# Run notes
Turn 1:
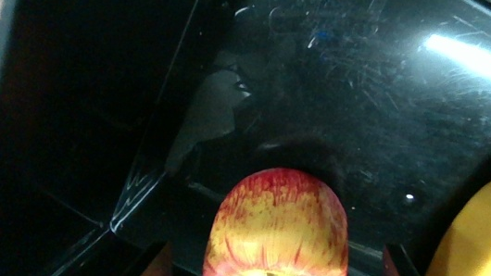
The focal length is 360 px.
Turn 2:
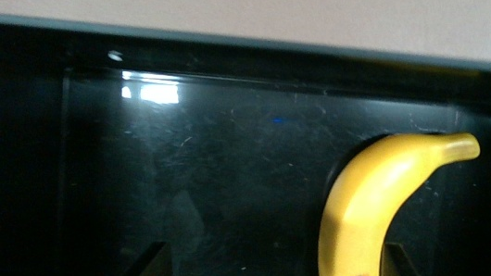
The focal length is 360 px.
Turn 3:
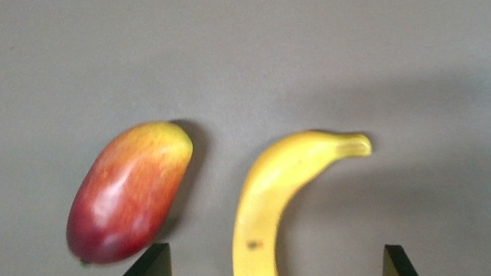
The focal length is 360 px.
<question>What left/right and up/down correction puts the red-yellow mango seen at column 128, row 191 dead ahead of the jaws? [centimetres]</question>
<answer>left by 10.7 centimetres; up by 1.2 centimetres</answer>
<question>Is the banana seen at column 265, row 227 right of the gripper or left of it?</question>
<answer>left</answer>
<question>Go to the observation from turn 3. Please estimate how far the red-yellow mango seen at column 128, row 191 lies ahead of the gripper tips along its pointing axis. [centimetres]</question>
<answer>roughly 8.1 centimetres</answer>
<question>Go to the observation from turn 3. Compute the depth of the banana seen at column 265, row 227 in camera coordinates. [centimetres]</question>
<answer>roughly 25.1 centimetres</answer>
